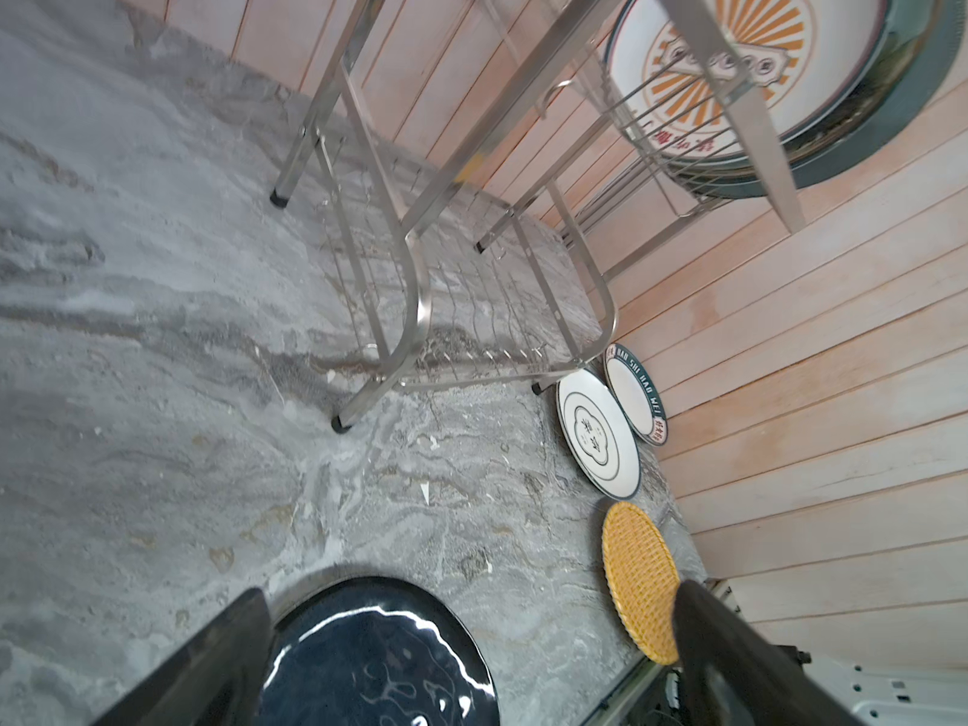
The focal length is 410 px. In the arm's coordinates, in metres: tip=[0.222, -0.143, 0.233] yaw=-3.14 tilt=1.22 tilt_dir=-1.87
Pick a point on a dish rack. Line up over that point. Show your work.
Dish rack: at (411, 240)
Going straight down, the gripper lands at: (218, 669)
Gap right in the image ≈ 0.009 m
Gap up in the image ≈ 0.213 m
Image right, in the arm's axes = (cos(yaw), sin(yaw)) = (cos(-3.14), sin(-3.14)) = (-1.000, -0.002)
Image up, in the arm's axes = (-sin(yaw), cos(yaw)) = (0.002, -1.000)
Move = gap right * image right + gap up * image up = 0.009 * (-1.000, -0.002) + 0.213 * (0.002, -1.000) = (-0.009, -0.213) m
Goal = tip + move = (0.222, -0.143) + (-0.009, -0.213) = (0.213, -0.356) m
Distance to move = sqrt((-0.009)^2 + (-0.213)^2) = 0.213 m
Already lined up (within 0.02 m)? 0.213 >= 0.02, so no
